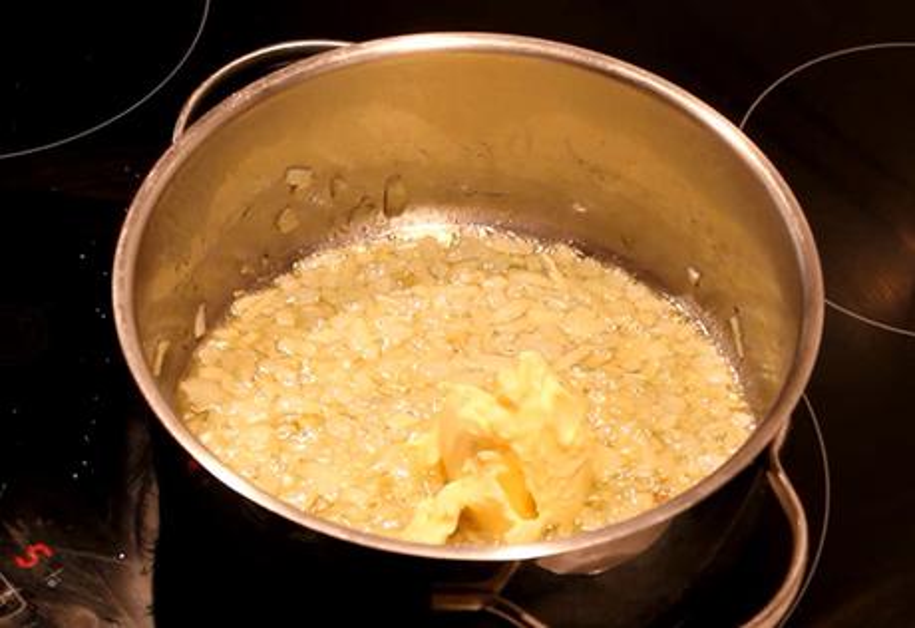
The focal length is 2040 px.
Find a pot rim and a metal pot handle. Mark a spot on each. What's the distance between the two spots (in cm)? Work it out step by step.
Pot rim: pixel (518, 50), depth ≈ 65.1 cm
Metal pot handle: pixel (245, 64), depth ≈ 64.3 cm
Gap across the image ≈ 8.6 cm
Depth gap = 65.1 - 64.3 = 0.8 cm
Total distance = √(gap across the image² + depth gap²) = √(8.6² + 0.8²) = 8.6 cm
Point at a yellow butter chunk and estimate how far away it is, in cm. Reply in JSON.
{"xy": [510, 460], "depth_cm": 58.1}
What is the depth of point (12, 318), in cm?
63.8
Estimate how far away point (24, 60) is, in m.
0.702
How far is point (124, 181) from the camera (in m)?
0.674
